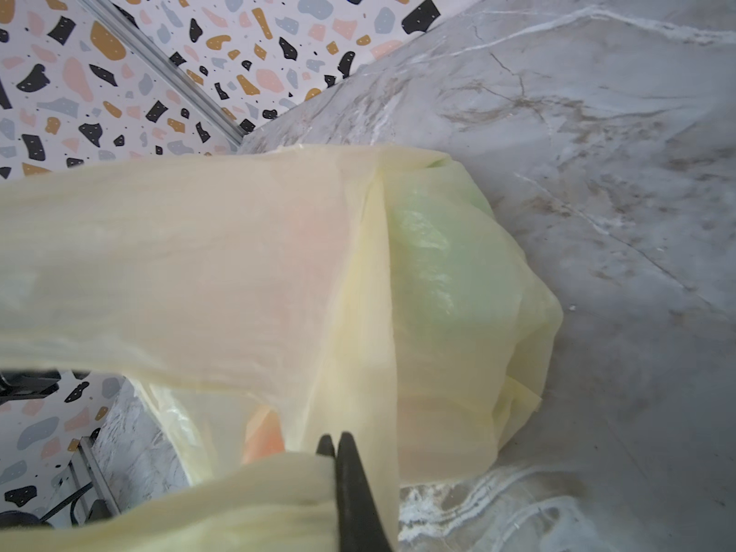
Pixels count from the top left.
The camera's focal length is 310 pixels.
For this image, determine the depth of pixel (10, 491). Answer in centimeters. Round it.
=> 48
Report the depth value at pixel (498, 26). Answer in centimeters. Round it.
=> 37
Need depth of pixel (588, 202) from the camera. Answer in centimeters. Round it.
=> 23
